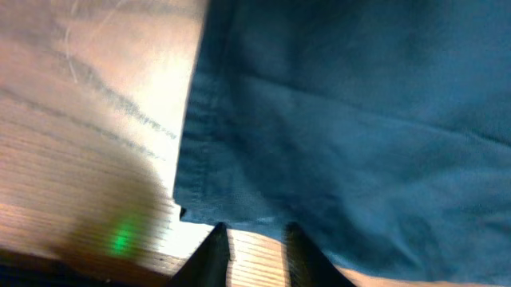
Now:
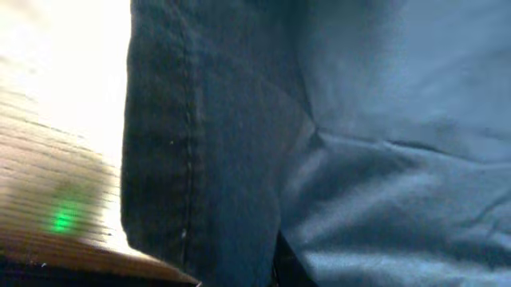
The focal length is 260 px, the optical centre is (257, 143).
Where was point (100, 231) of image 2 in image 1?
[153, 256]
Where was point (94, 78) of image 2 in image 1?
[147, 130]
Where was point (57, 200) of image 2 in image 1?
[118, 230]
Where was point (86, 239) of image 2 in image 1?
[142, 262]
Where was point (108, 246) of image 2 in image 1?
[160, 269]
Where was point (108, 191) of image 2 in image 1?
[160, 224]
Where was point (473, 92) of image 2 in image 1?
out of view
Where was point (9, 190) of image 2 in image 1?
[82, 222]
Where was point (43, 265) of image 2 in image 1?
[108, 280]
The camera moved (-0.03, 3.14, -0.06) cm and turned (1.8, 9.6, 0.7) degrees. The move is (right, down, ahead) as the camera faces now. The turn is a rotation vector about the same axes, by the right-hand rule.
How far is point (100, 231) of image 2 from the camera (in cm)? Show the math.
Same point in image 1: (153, 256)
Lens distortion: small
With the camera's turn undone = (153, 256) rotated by (-1.8, -9.6, -0.7) degrees = (98, 278)
Parallax in y = 278 − 231 = 47 px
Pixels from centre = 278 − 143 = 135 px
Depth = (focal length × move down − pixels from centre × move ahead) ÷ parallax = (260 × 3.14 − 135 × (-0.06)) ÷ 47 = (816.4 − (-8.1)) ÷ 47 = 824.5 ÷ 47 = 17.5 cm
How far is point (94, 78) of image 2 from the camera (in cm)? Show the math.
Same point in image 1: (147, 130)
Lens distortion: small
With the camera's turn undone = (147, 130) rotated by (-1.8, -9.6, -0.7) degrees = (91, 139)
Parallax in y = 139 − 78 = 61 px
Pixels from centre = 139 − 143 = -4 px
Depth = (focal length × move down − pixels from centre × move ahead) ÷ parallax = (260 × 3.14 − (-4) × (-0.06)) ÷ 61 = (816.4 − 0.24) ÷ 61 = 816.16 ÷ 61 = 13.4 cm
